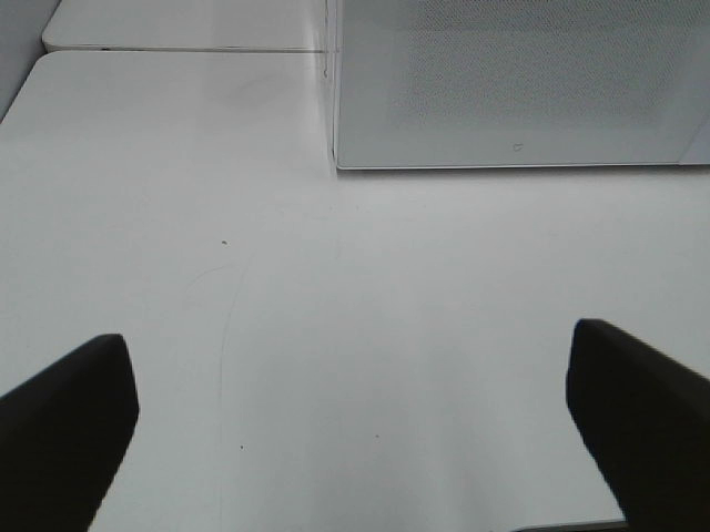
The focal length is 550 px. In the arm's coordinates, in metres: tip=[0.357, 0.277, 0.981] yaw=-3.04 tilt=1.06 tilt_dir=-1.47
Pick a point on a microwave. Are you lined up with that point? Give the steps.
Microwave: pixel (521, 83)
Spot straight below the gripper: below the image
Offset right in the image ≈ 0.152 m
Offset up in the image ≈ 0.362 m
Image right, in the arm's axes = (cos(yaw), sin(yaw)) = (cos(-3.04), sin(-3.04)) = (-0.995, -0.101)
Image up, in the arm's axes = (-sin(yaw), cos(yaw)) = (0.101, -0.995)
Move = offset right × image right + offset up × image up = 0.152 × (-0.995, -0.101) + 0.362 × (0.101, -0.995) = (-0.115, -0.376) m
Goal = tip + move = (0.357, 0.277) + (-0.115, -0.376) = (0.242, -0.099) m
Distance to move = √((-0.115)² + (-0.376)²) = 0.393 m
Lined up (within 0.02 m)? 0.393 ≥ 0.02, so no
